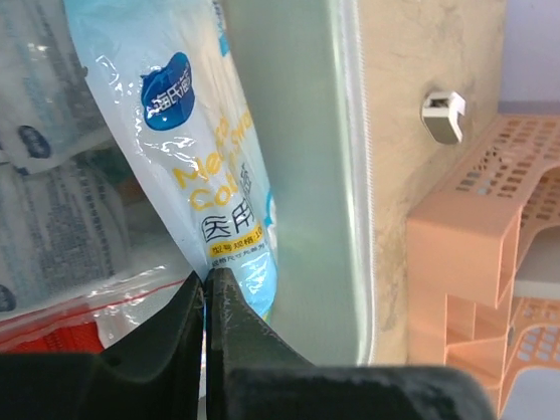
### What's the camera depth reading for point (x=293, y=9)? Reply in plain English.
The depth is 16.0 centimeters.

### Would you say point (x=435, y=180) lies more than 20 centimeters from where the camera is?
yep

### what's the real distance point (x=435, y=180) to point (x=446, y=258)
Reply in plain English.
10.1 centimeters

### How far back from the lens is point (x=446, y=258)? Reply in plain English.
44.8 centimeters, roughly.

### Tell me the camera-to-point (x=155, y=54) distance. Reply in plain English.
That's 11.0 centimeters.

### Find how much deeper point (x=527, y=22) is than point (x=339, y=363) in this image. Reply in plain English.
It's 40.1 centimeters farther away.

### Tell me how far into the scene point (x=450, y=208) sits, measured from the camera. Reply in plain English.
Point (x=450, y=208) sits about 46.1 centimeters away.

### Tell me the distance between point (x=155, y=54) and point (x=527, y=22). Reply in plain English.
Roughly 68.2 centimeters in a straight line.

